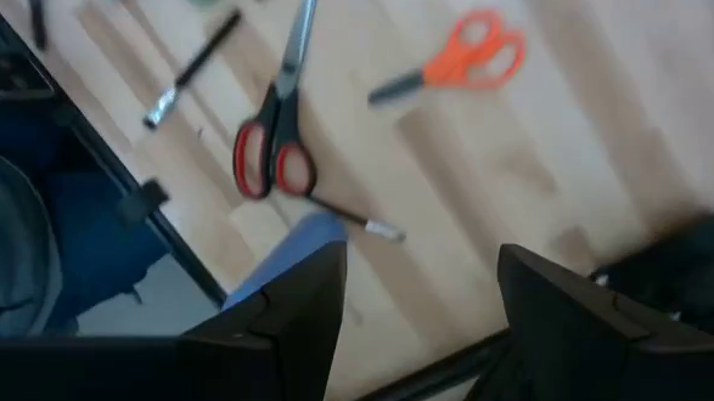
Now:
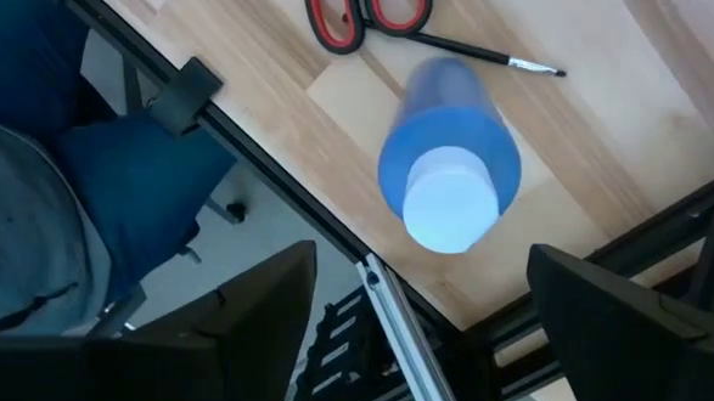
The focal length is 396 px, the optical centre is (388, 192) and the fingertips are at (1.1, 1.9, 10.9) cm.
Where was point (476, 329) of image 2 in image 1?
out of view
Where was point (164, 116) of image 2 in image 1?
[123, 211]
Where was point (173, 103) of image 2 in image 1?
[130, 205]
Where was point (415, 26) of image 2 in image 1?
[305, 191]
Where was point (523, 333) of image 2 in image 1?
out of view
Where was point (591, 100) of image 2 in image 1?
[422, 257]
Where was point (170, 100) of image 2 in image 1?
[129, 202]
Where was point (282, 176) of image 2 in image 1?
[197, 266]
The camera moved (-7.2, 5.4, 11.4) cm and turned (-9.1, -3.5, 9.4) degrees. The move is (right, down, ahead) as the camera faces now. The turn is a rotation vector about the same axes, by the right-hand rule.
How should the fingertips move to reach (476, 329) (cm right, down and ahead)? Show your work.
Match in image 1: out of view, so can't triangulate
Estimated depth ≈ 34.0 cm
Right of the camera = (x - centre x) × depth / focal length = (476 - 388) × 34.0 / 396 = 7.6 cm
Down from the camera = (y - centre y) × depth / focal length = (329 - 192) × 34.0 / 396 = 11.8 cm
From the fingertips = (right, down, depth) - fingertips = (7.6, 11.8, 34.0) - (1.1, 1.9, 10.9) = (6.5, 9.9, 23.1) cm
Is that point where the fingertips would close? no
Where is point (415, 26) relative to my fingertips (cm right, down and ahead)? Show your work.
Match in image 1: (305, 191)
Lens distortion: small
Without the rotation = (305, 191) rotated by (9.1, 3.5, -9.4) degrees = (325, 140)
Disparity in y = 140 - 26 = 114 px
Pixels from centre = 140 - 192 = -52 px
Depth = (focal length × move down - pixels from centre × move ahead) / disparity = (396 × 5.4 - (-52) × 11.4) / 114 = (2138.4 - (-592.8)) / 114 = 2731.2 / 114 = 24.0 cm
Right of the camera = (x - centre x) × depth / focal length = (415 - 388) × 24.0 / 396 = 1.6 cm
Down from the camera = (y - centre y) × depth / focal length = (26 - 192) × 24.0 / 396 = -10.1 cm
From the fingertips = (right, down, depth) - fingertips = (1.6, -10.1, 24.0) - (1.1, 1.9, 10.9) = (0.5, -12.0, 13.1) cm
Is that point where the fingertips would close? no
